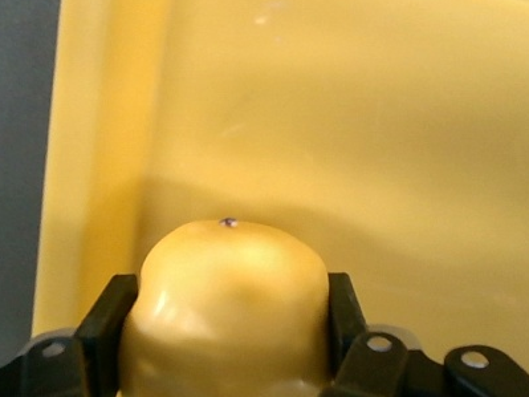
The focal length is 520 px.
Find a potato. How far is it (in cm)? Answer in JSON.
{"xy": [227, 315], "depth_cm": 12.5}
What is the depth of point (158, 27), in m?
0.165
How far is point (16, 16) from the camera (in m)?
0.175
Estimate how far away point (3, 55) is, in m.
0.179
